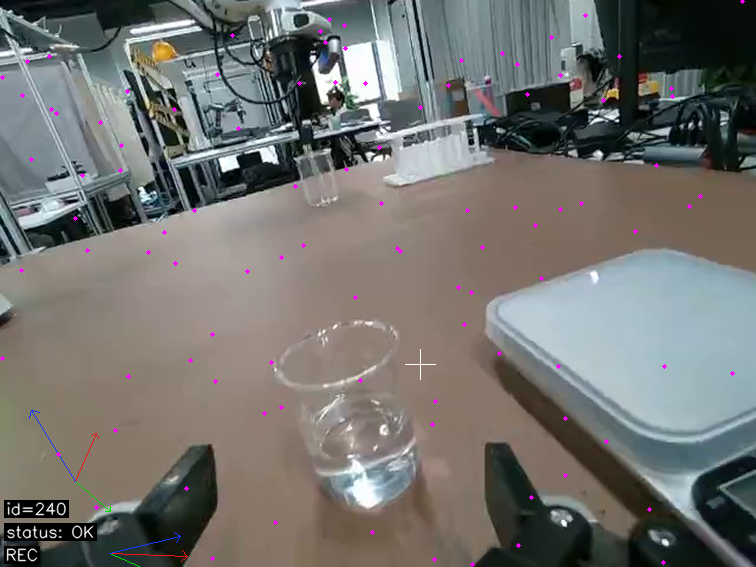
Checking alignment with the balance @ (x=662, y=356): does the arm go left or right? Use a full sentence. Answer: In this image, the balance @ (x=662, y=356) sits on the gripper's right.
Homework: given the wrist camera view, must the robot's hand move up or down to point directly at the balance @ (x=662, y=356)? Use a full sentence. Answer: For the fingers to point right at the balance @ (x=662, y=356), the wrist-cam view says move up.
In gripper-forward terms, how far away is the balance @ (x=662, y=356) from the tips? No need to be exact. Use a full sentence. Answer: In the pointing direction, the distance still to close between the jaws and the balance @ (x=662, y=356) is 6 centimetres.
